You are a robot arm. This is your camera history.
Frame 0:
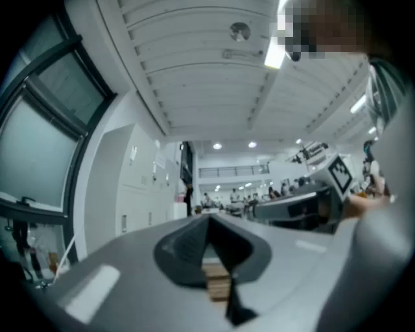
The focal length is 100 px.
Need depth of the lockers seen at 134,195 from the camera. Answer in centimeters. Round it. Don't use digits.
Fifty-four centimetres
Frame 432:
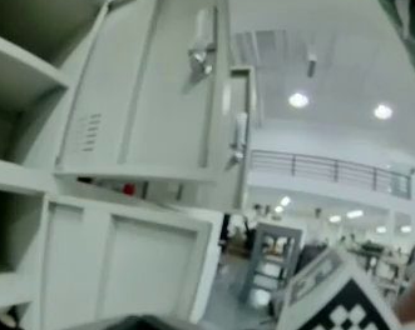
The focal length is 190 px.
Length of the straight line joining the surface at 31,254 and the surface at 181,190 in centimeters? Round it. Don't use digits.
Thirty-nine centimetres
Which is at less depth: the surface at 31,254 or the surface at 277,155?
The surface at 31,254
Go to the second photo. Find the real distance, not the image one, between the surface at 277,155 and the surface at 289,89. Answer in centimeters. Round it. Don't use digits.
One hundred ninety-nine centimetres
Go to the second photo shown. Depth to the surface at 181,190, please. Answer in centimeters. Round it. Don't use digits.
Forty-nine centimetres
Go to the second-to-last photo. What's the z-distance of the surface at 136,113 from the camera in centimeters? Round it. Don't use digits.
One hundred eight centimetres
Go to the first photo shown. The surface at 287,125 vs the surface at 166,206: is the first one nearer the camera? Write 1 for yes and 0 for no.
0
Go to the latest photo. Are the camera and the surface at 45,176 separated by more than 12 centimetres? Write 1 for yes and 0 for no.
1
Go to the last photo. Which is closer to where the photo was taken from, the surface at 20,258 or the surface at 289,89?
The surface at 20,258
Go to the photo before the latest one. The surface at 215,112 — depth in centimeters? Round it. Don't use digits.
One hundred seventy-five centimetres
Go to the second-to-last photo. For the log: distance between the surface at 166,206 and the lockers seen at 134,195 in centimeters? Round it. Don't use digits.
Fifty-three centimetres
